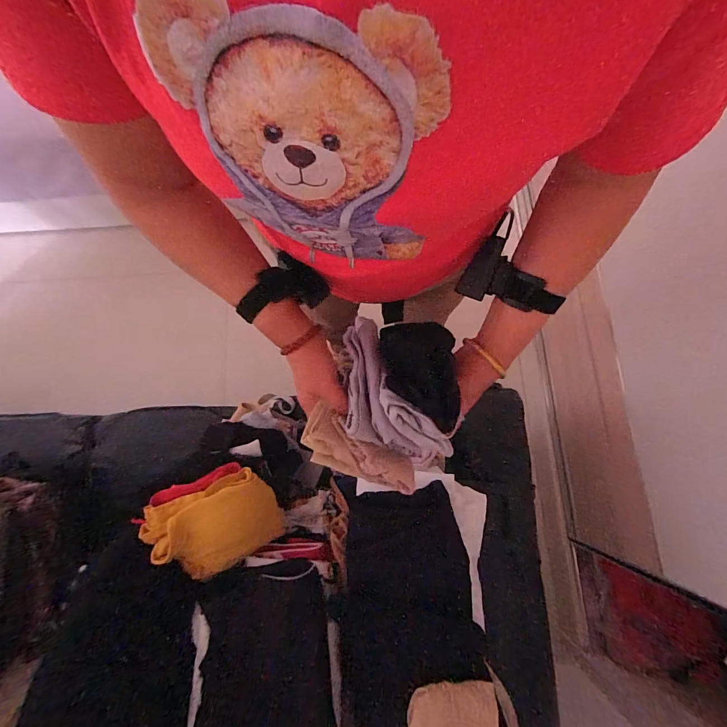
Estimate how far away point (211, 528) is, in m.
0.492
